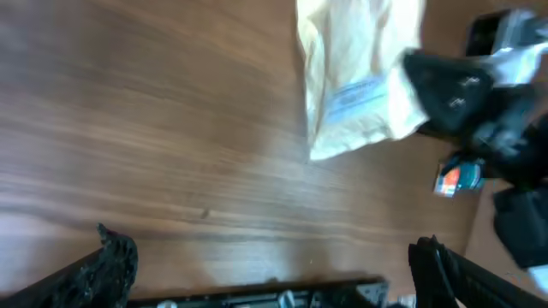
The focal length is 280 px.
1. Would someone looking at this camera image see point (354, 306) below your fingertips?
Yes.
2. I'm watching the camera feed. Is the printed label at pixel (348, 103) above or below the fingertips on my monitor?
The printed label at pixel (348, 103) appears above the fingertips in the picture.
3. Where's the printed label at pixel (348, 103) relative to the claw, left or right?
The printed label at pixel (348, 103)? right.
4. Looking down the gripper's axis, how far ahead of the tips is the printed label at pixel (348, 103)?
Looks like 20.4 cm.
